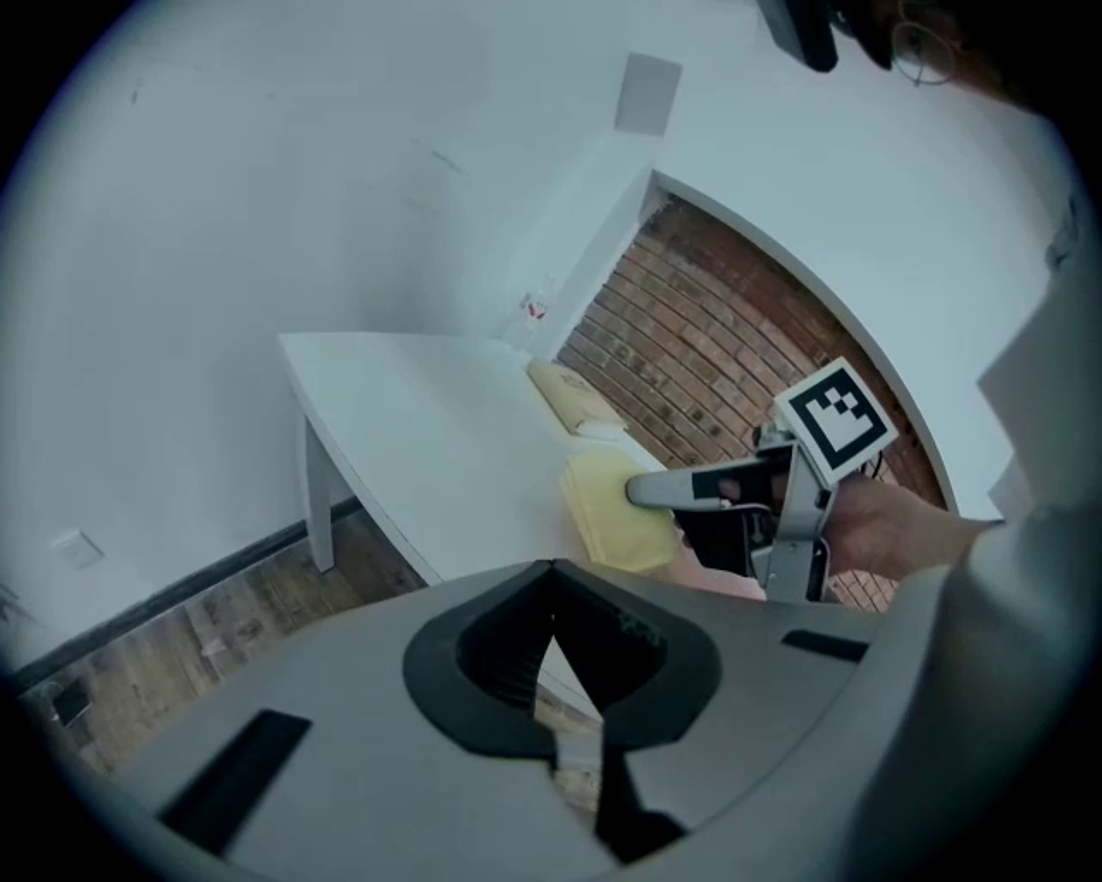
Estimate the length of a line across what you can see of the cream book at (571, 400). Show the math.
Real span ≈ 25.4 cm
Endpoints: (532, 361), (611, 440)
Span in the image = √((611 − 532)² + (440 − 361)²) = 112 px
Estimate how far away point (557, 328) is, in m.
0.825
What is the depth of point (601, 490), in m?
0.228
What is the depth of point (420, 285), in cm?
46.8
